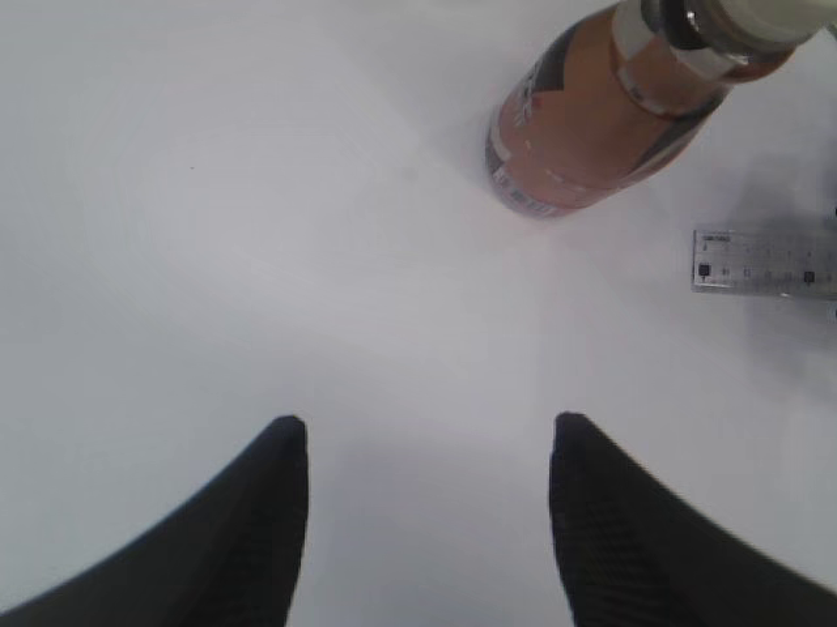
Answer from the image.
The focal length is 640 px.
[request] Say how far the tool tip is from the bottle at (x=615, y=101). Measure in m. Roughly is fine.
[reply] 0.12 m
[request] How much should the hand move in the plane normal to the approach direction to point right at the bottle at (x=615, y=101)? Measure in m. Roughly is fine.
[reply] 0.05 m to the right, 0.06 m up
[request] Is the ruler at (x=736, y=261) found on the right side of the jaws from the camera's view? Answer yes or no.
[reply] yes
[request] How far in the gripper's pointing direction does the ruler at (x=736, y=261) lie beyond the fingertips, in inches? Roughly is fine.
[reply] 7 in
